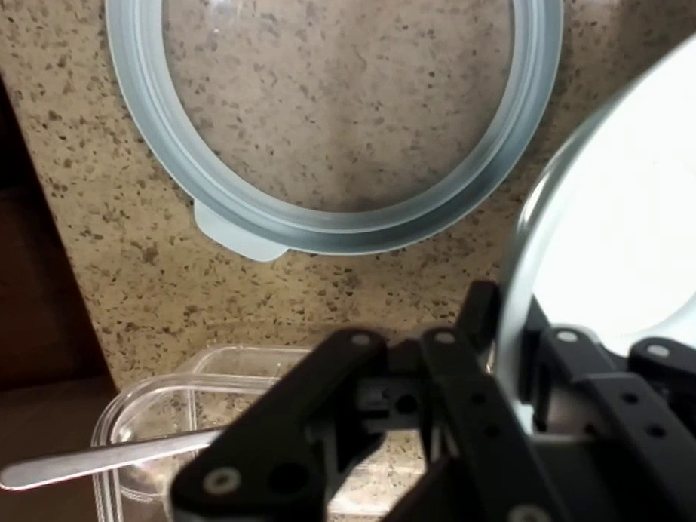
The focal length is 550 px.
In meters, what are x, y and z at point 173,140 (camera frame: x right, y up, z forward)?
(-0.078, 0.054, 0.256)

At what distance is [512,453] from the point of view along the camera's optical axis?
0.081 m

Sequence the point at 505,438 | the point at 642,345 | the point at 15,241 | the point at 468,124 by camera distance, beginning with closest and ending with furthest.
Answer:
the point at 505,438 → the point at 642,345 → the point at 468,124 → the point at 15,241

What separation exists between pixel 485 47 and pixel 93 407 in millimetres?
1003

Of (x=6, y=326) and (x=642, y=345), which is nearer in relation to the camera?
(x=642, y=345)

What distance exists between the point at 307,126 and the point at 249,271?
7.7 centimetres

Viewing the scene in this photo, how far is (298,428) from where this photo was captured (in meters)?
0.098

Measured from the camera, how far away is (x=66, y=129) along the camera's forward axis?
0.885 ft

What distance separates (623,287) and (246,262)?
0.172m

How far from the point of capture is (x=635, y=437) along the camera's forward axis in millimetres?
85

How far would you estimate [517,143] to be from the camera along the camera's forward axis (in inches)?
9.37

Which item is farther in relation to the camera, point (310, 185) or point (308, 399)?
point (310, 185)

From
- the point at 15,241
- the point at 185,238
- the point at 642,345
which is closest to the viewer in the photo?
the point at 642,345

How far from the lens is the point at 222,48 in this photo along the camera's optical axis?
0.823ft

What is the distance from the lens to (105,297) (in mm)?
292

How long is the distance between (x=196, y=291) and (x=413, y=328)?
0.111m

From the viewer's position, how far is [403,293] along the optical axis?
0.899ft

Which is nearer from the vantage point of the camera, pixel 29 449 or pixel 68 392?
pixel 29 449

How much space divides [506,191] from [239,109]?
0.422 ft

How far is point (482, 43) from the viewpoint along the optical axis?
0.238m

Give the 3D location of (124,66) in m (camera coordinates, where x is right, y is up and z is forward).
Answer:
(-0.095, 0.083, 0.246)

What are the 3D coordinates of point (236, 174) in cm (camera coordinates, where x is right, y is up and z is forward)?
(-5.2, 4.1, 26.6)

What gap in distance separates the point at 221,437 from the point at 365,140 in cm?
18.2
